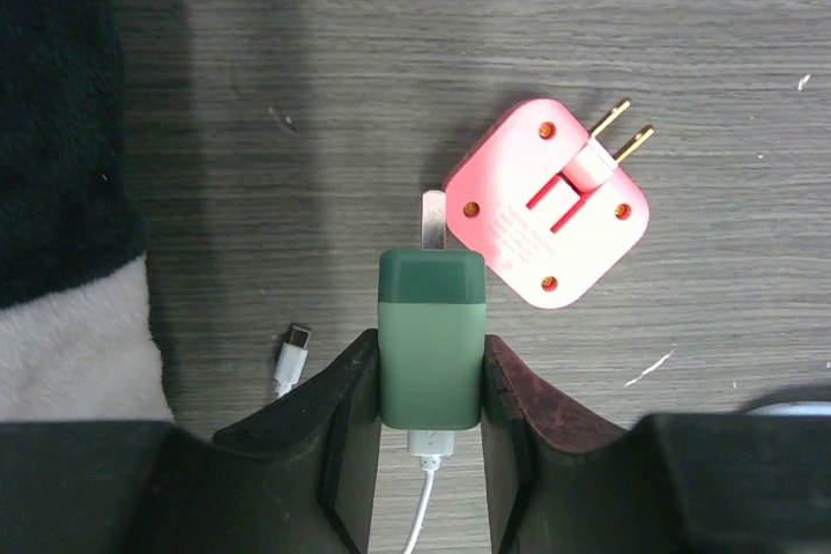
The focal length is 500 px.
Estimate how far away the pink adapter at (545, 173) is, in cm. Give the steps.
Actual span ≈ 6.5 cm
Edges: (495, 127), (628, 249)
Span in pixels = sqrt((628 - 495)^2 + (249 - 127)^2) = 180 px
Depth = focal length * actual span / span in pixels = 500 * 6.5 / 180 = 18.1 cm
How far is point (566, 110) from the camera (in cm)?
16.4
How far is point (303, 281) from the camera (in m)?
0.191
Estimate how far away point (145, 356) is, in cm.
11.5
